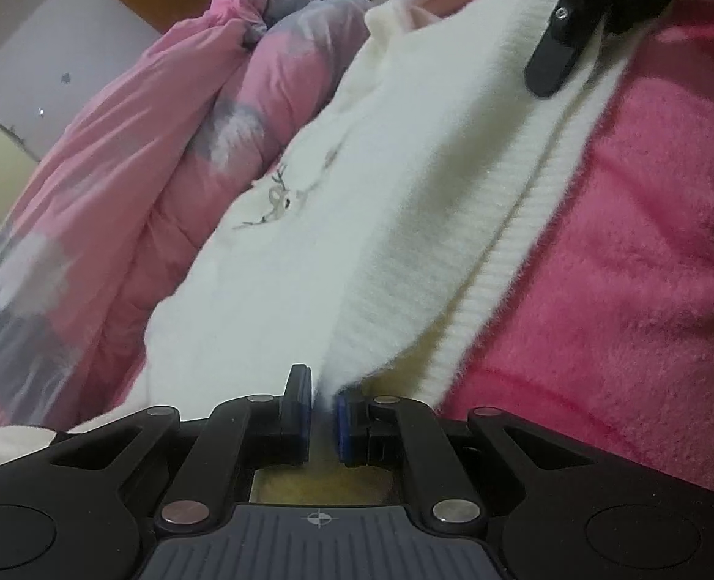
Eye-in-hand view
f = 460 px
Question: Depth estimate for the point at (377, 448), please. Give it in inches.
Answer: 4.0

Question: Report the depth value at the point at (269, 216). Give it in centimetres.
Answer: 49.1

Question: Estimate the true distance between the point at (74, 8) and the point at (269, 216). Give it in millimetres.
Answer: 2789

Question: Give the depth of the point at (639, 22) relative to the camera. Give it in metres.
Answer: 0.152

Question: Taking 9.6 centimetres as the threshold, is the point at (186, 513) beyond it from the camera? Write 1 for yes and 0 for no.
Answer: 0

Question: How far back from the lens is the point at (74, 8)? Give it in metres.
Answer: 2.033

